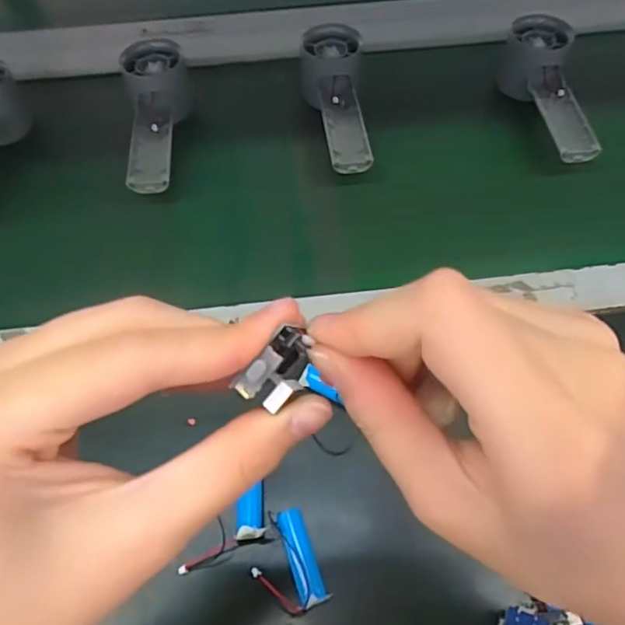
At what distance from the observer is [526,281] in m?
0.42

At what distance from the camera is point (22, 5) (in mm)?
865

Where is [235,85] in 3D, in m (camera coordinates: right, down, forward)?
(-0.075, -0.223, 0.552)

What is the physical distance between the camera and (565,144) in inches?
18.07

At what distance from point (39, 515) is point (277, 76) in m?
0.50

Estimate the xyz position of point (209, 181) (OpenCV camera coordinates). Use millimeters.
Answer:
(-88, -113, 482)

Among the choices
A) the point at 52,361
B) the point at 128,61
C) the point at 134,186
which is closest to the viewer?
the point at 52,361

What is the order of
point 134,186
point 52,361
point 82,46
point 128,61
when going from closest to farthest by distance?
point 52,361, point 134,186, point 128,61, point 82,46

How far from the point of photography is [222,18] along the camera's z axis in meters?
0.62

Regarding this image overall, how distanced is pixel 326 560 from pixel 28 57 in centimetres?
59.7

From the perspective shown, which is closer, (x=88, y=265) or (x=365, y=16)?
(x=88, y=265)

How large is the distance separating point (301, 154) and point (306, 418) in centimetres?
37.5

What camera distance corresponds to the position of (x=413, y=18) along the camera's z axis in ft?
2.05

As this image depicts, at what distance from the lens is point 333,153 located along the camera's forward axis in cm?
46.3

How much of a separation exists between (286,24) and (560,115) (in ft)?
1.05

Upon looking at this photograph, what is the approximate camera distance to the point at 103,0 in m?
0.96

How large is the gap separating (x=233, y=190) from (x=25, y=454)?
373mm

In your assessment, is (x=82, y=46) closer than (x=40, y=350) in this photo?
No

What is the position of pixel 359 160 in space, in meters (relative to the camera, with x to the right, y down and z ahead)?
(0.039, -0.125, 0.461)

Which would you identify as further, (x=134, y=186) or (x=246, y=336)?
(x=134, y=186)

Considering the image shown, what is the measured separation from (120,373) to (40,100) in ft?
1.68

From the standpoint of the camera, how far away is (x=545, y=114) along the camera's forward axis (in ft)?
1.58

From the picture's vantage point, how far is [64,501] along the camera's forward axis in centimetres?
13.3
